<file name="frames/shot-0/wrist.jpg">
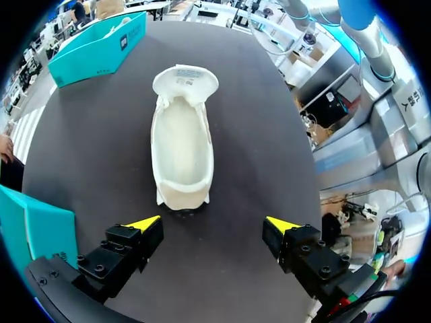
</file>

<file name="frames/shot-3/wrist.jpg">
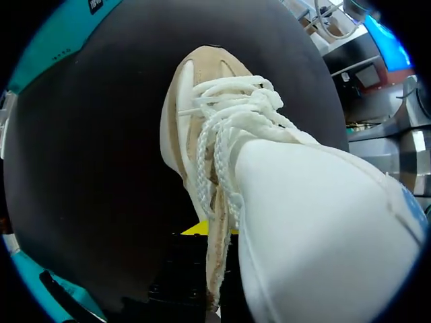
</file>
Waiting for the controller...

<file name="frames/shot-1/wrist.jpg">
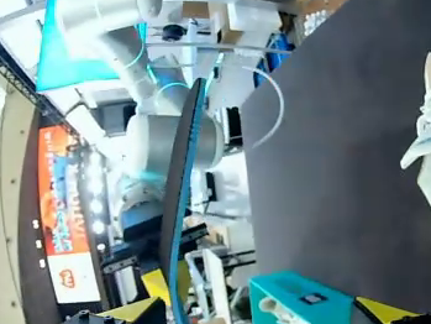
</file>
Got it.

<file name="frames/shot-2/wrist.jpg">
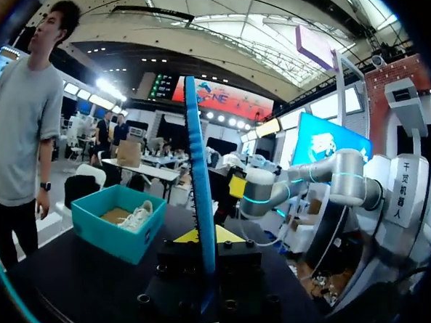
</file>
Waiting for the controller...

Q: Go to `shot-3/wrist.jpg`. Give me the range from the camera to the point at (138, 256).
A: Close to 12.8 centimetres.
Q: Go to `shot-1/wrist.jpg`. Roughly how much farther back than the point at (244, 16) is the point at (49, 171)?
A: The point at (49, 171) is farther by 382.7 centimetres.
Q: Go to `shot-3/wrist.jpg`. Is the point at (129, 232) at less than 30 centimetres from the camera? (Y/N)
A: Y.
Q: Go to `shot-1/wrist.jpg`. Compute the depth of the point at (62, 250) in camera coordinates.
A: I'd say 552.2 centimetres.
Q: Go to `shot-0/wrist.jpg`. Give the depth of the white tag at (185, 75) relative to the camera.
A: Maybe 13.9 centimetres.
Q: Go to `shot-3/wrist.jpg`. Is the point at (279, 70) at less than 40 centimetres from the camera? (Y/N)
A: Y.
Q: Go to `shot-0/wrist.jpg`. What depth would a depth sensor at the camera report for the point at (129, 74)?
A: Depth: 30.7 centimetres.
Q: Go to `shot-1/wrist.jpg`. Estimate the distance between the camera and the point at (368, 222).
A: Estimated at 42.7 centimetres.
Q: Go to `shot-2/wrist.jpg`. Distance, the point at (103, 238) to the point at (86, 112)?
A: Approximately 699.4 centimetres.
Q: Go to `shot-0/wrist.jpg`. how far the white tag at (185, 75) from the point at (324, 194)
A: approx 89.7 centimetres
